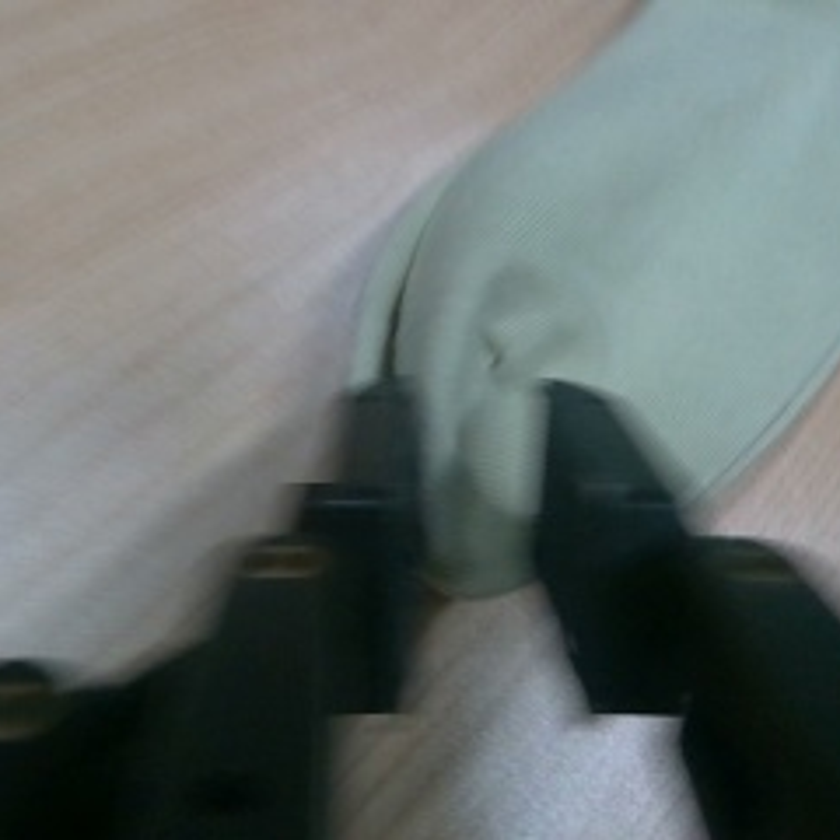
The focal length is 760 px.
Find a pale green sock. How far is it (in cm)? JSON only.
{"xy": [652, 253], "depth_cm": 13.3}
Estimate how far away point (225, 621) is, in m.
0.064
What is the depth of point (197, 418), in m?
0.126
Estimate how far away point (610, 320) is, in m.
0.125
